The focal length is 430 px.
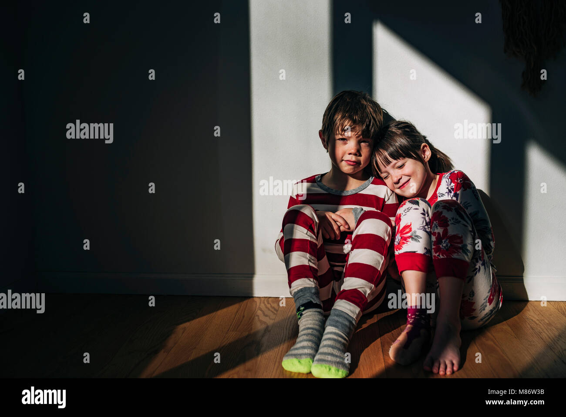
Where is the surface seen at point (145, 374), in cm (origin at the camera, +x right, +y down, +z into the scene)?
(-38, 46, 120)

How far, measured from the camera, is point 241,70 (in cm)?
168

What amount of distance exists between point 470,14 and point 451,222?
2.76 ft

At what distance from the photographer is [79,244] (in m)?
1.83

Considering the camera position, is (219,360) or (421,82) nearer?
(219,360)

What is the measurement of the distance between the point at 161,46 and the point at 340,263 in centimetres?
108

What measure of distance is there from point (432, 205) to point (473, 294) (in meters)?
0.30

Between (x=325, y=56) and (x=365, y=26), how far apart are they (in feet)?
0.60

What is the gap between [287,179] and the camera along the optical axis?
1724 mm

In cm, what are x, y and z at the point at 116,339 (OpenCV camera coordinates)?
(-54, 42, 141)

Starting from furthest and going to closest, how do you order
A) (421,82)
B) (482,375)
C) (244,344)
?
(421,82), (244,344), (482,375)

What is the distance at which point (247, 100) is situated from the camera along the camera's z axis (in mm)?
1694

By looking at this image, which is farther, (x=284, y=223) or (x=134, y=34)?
(x=134, y=34)

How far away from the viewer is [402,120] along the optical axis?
1.65m

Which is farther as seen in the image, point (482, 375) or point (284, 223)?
point (284, 223)

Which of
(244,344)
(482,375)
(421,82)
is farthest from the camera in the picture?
(421,82)

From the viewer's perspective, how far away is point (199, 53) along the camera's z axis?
1.69 metres

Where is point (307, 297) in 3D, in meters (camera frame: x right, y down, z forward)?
(0.07, 0.28, 1.35)

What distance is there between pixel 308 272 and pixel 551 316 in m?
0.92

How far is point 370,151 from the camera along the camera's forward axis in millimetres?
1523

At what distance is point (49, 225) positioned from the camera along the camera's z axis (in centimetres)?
183

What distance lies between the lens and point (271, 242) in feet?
5.78

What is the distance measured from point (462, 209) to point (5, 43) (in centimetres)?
175
